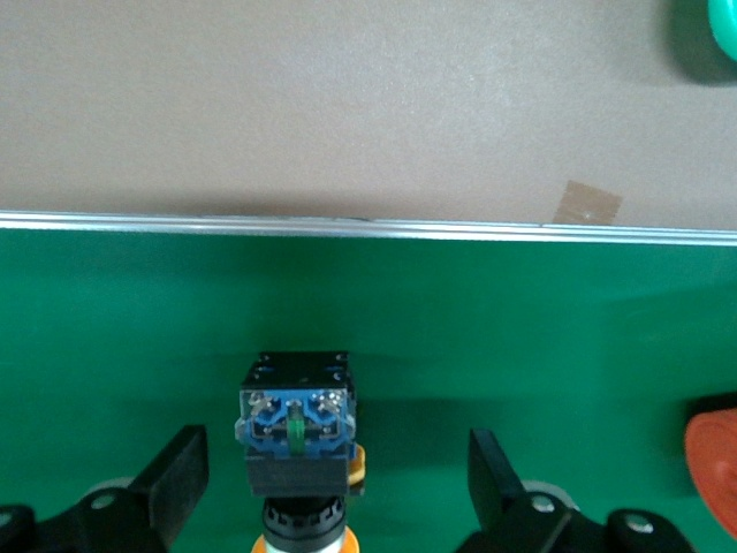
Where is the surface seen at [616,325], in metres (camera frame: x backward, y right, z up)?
(-0.158, 0.087, -0.017)

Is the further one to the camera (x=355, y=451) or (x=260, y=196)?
(x=260, y=196)

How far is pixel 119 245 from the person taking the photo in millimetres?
144

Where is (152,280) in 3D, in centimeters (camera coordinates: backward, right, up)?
(-14.7, -7.3, -0.1)

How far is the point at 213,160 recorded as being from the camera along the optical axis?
0.668ft

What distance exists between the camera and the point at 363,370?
159 mm

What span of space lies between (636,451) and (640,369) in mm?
36

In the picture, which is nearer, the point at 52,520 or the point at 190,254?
the point at 52,520

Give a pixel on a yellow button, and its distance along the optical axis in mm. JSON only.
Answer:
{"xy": [357, 466], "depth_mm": 150}

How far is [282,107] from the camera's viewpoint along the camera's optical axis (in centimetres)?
19.8

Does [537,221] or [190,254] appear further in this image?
[537,221]

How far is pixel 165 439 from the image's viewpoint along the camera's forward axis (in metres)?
0.164

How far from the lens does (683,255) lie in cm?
15.1

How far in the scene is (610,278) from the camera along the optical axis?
0.153 metres

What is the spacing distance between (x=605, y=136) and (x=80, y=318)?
22.9 centimetres

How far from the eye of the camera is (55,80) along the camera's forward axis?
0.192 m

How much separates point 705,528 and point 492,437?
124 millimetres

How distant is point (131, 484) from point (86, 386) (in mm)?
61
